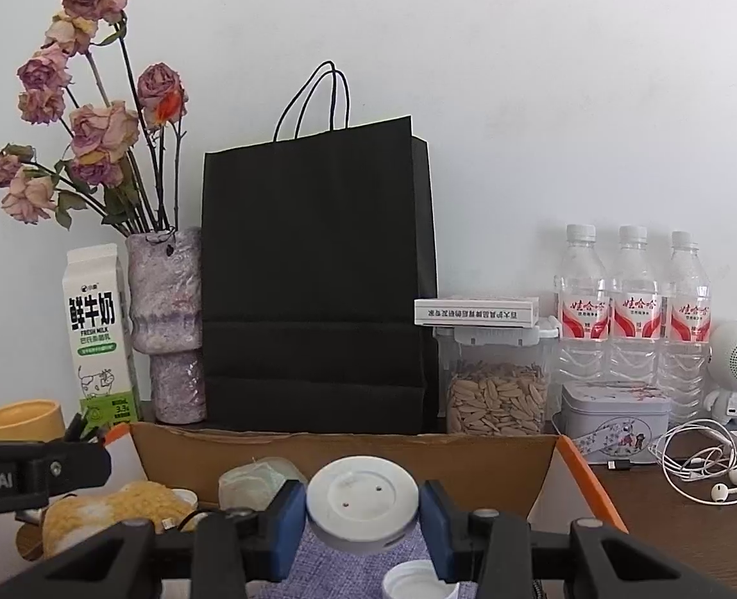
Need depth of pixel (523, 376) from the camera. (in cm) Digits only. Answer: 42.5
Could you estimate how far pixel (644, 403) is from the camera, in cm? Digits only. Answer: 37.7
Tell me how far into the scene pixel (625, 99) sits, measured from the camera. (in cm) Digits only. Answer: 47.3
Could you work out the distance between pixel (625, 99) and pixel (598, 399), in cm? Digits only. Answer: 35.7
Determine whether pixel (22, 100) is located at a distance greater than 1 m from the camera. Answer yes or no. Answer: No.
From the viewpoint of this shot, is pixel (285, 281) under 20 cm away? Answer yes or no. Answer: No.
